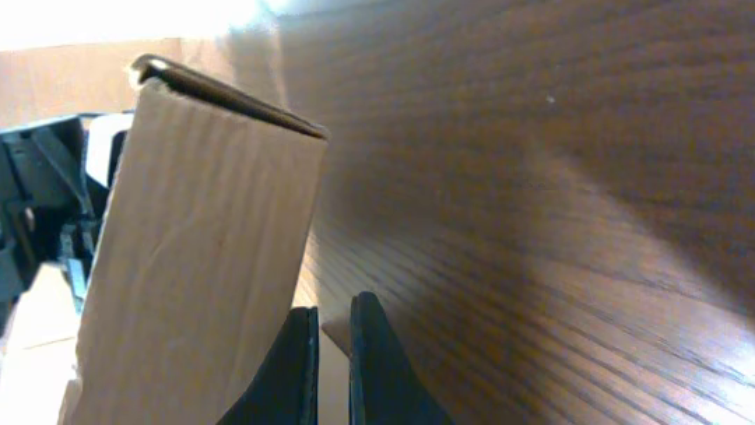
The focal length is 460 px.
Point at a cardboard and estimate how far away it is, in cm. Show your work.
Location: (207, 215)
Endpoints: (100, 239), (296, 282)
Size in pixels = √((296 − 100)² + (282 − 239)²) = 201 px
True size ≈ 4.1 cm
Depth = focal length × true size / size in pixels = 460 × 4.1 / 201 = 9.4 cm
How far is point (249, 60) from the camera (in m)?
0.359
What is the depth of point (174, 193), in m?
0.085
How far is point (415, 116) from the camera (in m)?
0.147
